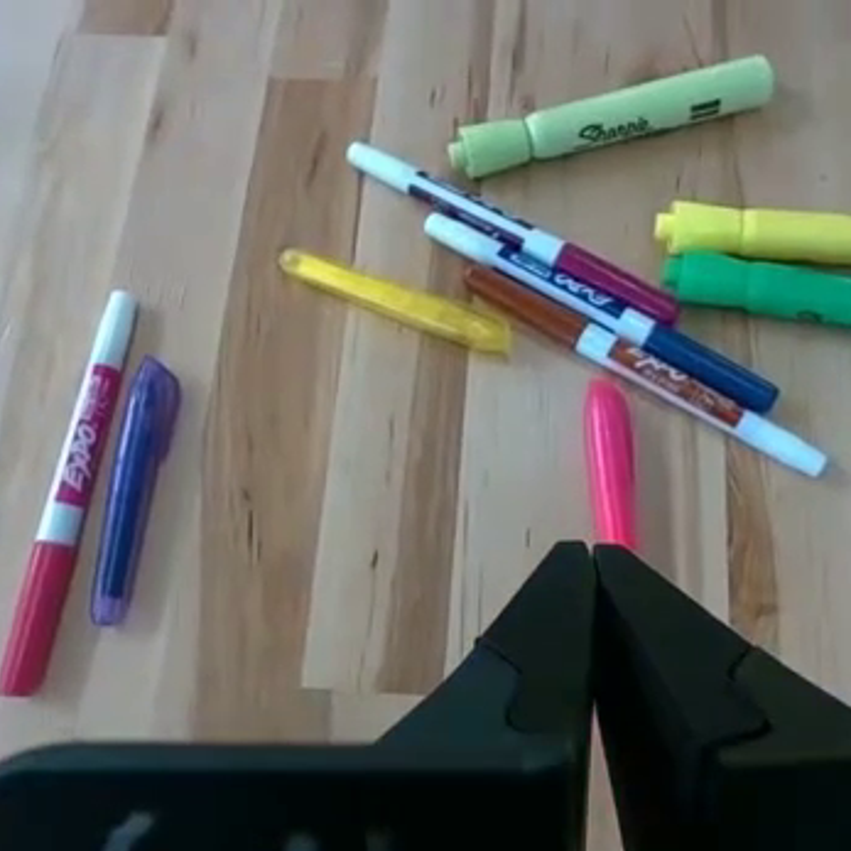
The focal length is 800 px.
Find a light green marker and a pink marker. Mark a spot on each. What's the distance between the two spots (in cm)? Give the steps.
Light green marker: at (722, 89), depth ≈ 29.2 cm
Pink marker: at (562, 256), depth ≈ 27.7 cm
Gap in the image plane ≈ 8.9 cm
Depth gap = 29.2 - 27.7 = 1.5 cm
Total distance = √(gap in the image plane² + depth gap²) = √(8.9² + 1.5²) = 9.0 cm
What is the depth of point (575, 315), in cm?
27.3
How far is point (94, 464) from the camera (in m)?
0.259
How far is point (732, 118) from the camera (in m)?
0.305
